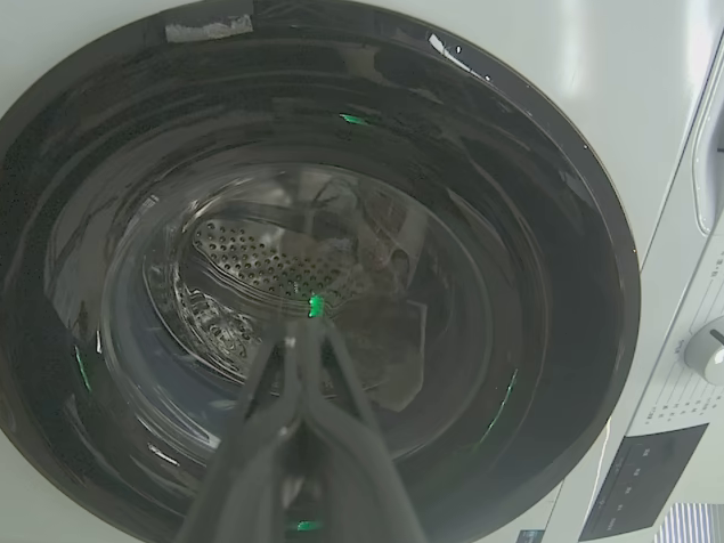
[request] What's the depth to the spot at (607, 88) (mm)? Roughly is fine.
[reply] 357
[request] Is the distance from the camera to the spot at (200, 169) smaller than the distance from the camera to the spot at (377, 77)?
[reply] no
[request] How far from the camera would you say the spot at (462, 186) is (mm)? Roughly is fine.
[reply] 372
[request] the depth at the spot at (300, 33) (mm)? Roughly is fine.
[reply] 308
